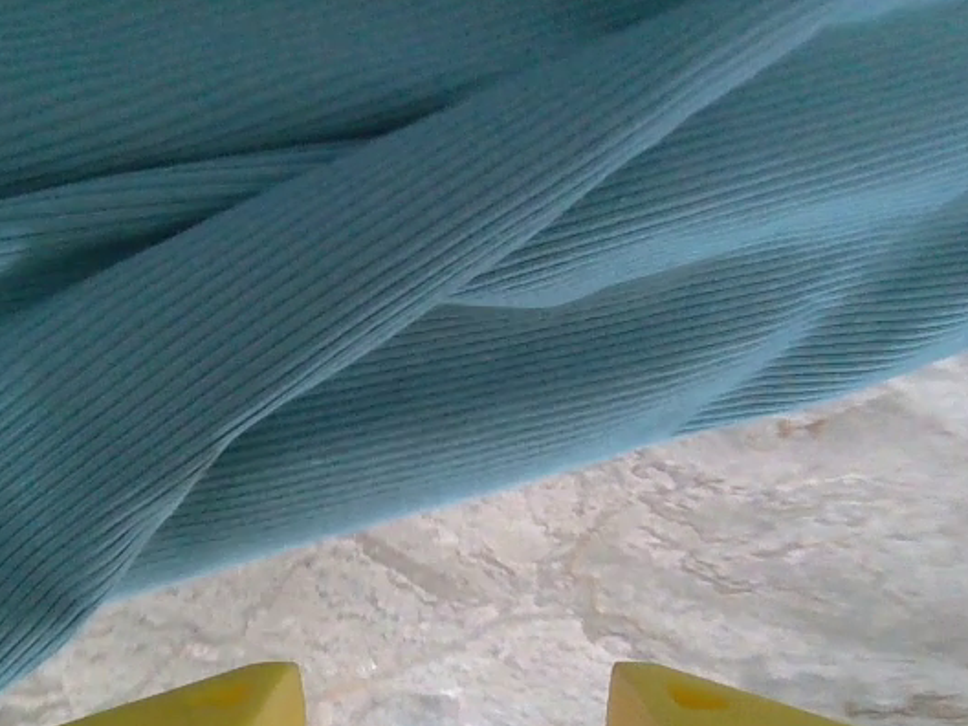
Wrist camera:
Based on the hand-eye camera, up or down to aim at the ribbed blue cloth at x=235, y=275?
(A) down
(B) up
(B) up
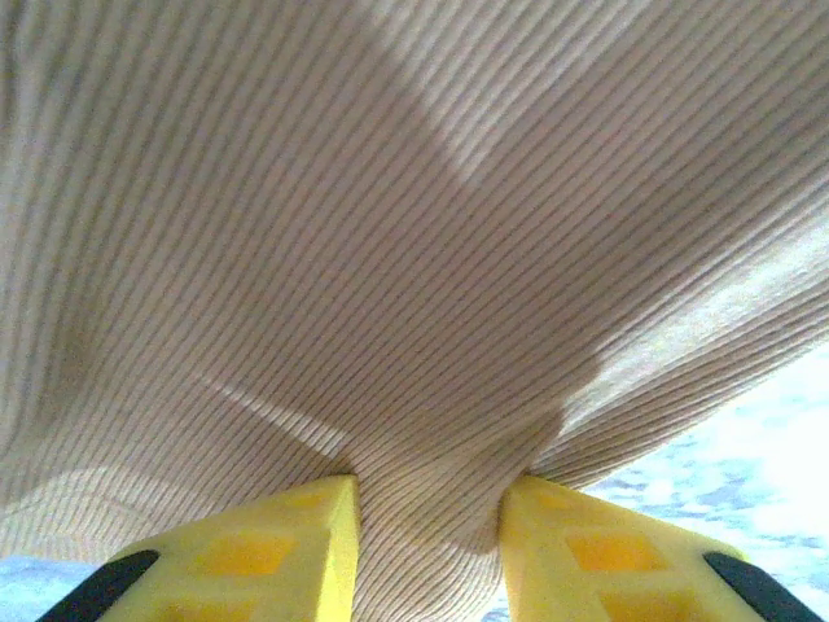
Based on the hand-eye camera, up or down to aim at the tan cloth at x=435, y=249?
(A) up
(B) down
(A) up
